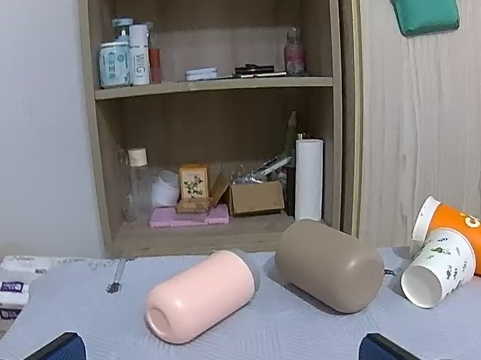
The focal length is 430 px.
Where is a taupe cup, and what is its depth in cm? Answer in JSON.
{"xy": [328, 265], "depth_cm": 41.6}
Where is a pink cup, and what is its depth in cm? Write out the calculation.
Location: (199, 296)
Edge pixels: (147, 327), (254, 269)
Span in the image = sqrt((254 - 147)**2 + (327 - 269)**2) = 122 px
True span ~ 12.2 cm
Depth = focal length * true span / span in the image = 430 * 12.2 / 122 = 43.0 cm
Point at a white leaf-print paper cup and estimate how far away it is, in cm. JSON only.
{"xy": [438, 269], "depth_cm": 40.7}
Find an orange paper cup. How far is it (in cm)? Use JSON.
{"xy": [474, 236], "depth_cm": 46.4}
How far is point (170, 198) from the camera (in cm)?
102.9
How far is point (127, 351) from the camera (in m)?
0.39
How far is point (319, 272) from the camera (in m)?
0.42
